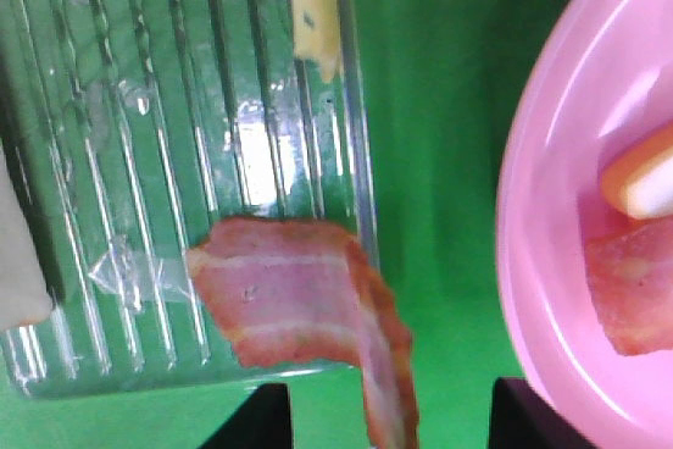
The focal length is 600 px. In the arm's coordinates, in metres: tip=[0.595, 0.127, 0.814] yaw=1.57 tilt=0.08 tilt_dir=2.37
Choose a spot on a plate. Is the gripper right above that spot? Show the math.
Plate: pixel (624, 66)
Spot straight below the gripper: (387, 424)
Gap right in the image ~ 0.070 m
Gap up in the image ~ 0.070 m
Image right, in the arm's axes = (cos(yaw), sin(yaw)) = (cos(1.57), sin(1.57)) = (0.001, 1.000)
Image up, in the arm's axes = (-sin(yaw), cos(yaw)) = (-1.000, 0.001)
Move = gap right * image right + gap up * image up = 0.070 * (0.001, 1.000) + 0.070 * (-1.000, 0.001) = (-0.070, 0.070) m
Goal = tip + move = (0.595, 0.127) + (-0.070, 0.070) = (0.525, 0.197) m
Length of the move = sqrt((-0.070)**2 + 0.070**2) = 0.099 m
Lined up (within 0.02 m)? 0.099 >= 0.02, so no
